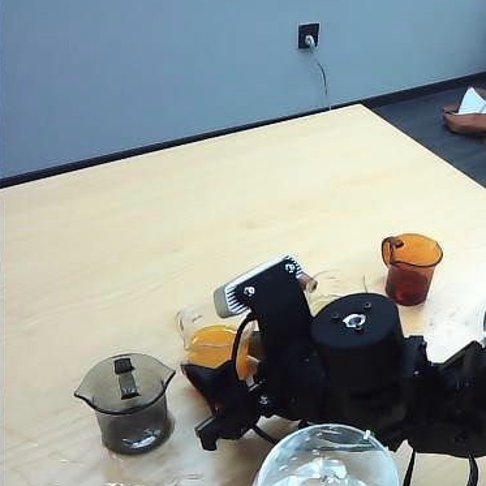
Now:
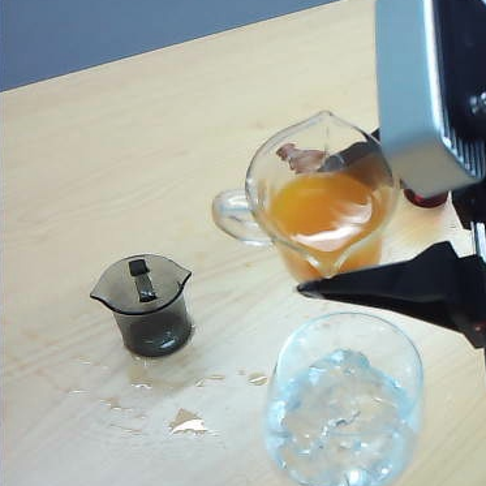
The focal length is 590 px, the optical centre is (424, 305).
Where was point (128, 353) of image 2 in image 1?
[106, 451]
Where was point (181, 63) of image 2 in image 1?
[178, 164]
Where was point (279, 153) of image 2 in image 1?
moved
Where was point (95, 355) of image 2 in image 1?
[73, 452]
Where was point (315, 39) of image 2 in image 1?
[306, 146]
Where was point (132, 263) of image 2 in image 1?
[117, 362]
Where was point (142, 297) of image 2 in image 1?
[124, 394]
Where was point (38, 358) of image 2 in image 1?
[15, 455]
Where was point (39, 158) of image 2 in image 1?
[33, 252]
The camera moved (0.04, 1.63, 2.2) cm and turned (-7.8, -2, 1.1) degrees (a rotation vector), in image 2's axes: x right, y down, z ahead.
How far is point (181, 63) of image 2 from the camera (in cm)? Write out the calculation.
Match in image 1: (178, 164)
Lens distortion: small
Corrected for the turn = (178, 164) rotated by (7.8, 2, -1.1) degrees = (189, 83)
Shift in y = 83 - 63 = 20 px
Pixels from centre = 83 - 305 = -222 px
Depth = (focal length * move down - pixels from centre * move ahead) / shift = (590 * 1.63 - (-222) * 2.2) / 20 = (961.7 - (-488.4)) / 20 = 1450.1 / 20 = 72.5 cm
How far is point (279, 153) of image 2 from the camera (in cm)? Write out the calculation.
Match in image 1: it moved, so can't triangulate
Estimated depth ~ 24.2 cm
